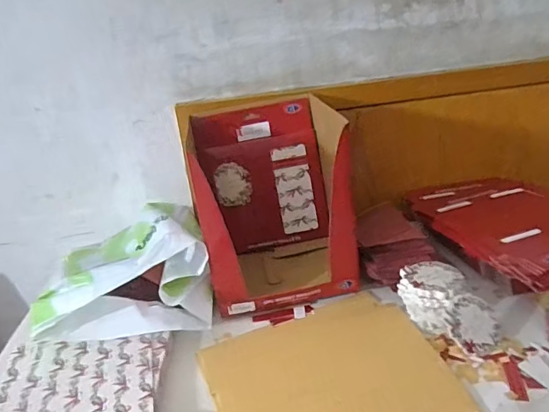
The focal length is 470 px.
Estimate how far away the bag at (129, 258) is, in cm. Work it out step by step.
Endpoints: (32, 302), (213, 302)
Actual span ≈ 26.3 cm
Span in pixels = 213 - 32 = 181 px
Depth = focal length · actual span / span in pixels = 470 · 26.3 / 181 = 68.3 cm
